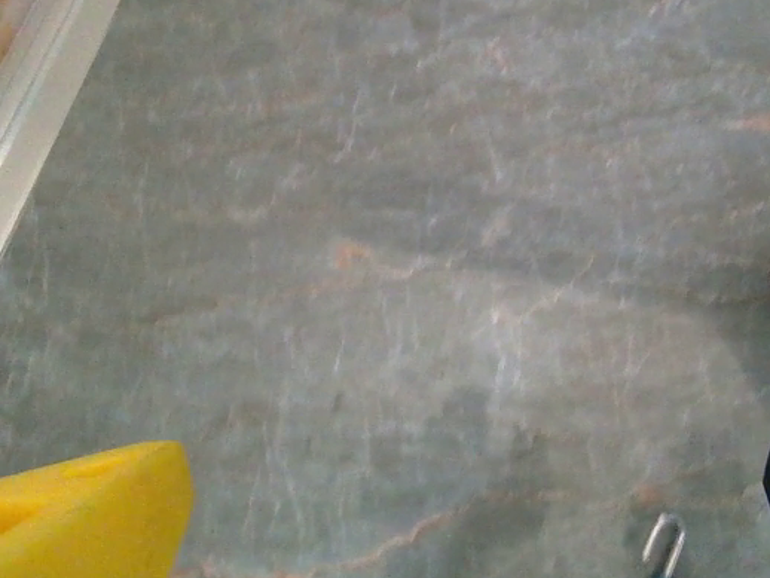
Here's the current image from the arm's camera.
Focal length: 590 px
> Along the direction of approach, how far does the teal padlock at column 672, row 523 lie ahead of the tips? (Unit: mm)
~112 millimetres
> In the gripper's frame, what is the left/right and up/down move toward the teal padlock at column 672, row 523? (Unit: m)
0.089 metres to the right, 0.158 metres down
